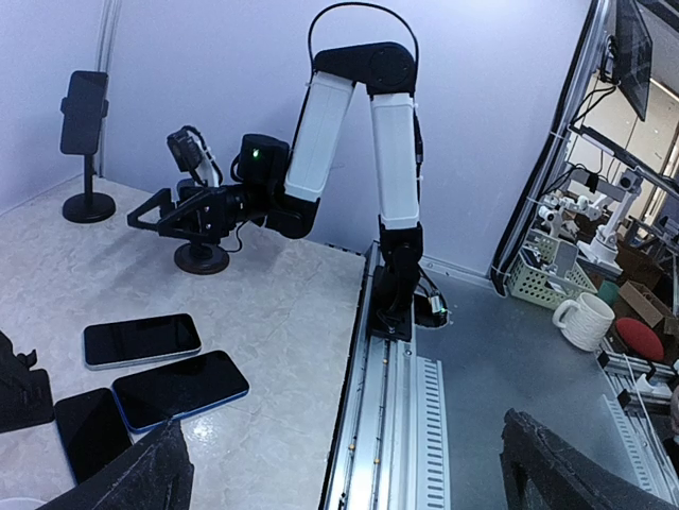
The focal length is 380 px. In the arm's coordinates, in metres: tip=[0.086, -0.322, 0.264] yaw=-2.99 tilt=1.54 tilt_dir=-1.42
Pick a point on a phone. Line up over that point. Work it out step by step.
Phone: pixel (183, 388)
Spot straight below the gripper: below the picture
Error right in the picture ≈ -0.116 m
Error up in the picture ≈ 0.197 m
Picture right, in the arm's axes = (cos(yaw), sin(yaw)) = (cos(-2.99), sin(-2.99)) = (-0.989, -0.151)
Picture up, in the arm's axes = (-sin(yaw), cos(yaw)) = (0.151, -0.989)
Move = error right × picture right + error up × picture up = -0.116 × (-0.989, -0.151) + 0.197 × (0.151, -0.989) = (0.144, -0.177) m
Target = tip + move = (0.086, -0.322) + (0.144, -0.177) = (0.230, -0.499) m
Length of the move = √(0.144² + (-0.177)²) = 0.228 m
Lined up before moving (within 0.02 m)? 0.228 ≥ 0.02, so no
